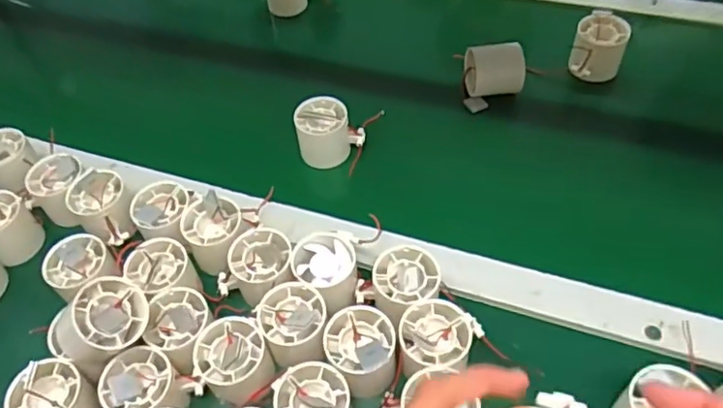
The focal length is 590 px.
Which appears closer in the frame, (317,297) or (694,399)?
(694,399)

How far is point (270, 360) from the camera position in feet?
1.566

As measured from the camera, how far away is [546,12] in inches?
34.14

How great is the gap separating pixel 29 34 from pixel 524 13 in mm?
830

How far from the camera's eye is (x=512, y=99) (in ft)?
2.245

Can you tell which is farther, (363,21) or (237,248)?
(363,21)

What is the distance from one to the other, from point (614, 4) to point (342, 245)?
52.5 cm

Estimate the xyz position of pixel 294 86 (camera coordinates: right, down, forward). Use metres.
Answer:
(-0.110, -0.193, 0.969)

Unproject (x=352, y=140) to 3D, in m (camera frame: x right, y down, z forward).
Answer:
(-0.009, -0.066, 0.614)

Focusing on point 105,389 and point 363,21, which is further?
point 363,21

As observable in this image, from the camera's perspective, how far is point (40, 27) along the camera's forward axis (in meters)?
0.978

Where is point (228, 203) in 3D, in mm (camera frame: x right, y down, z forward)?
(-121, -1, 535)

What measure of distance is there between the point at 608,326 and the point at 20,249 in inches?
21.22

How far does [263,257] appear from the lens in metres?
0.507

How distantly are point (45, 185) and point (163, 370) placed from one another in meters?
0.245

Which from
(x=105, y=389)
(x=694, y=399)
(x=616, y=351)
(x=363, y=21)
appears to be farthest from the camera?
(x=363, y=21)

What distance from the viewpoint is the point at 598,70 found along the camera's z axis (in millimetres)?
659

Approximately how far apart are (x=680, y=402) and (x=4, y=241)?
1.818 feet

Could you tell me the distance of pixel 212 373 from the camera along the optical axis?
44.5 cm

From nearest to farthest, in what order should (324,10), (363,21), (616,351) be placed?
(616,351), (324,10), (363,21)

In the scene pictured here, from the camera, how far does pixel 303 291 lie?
48.1 centimetres

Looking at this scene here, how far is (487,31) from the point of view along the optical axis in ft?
3.018

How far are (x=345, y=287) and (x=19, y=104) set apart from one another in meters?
0.828
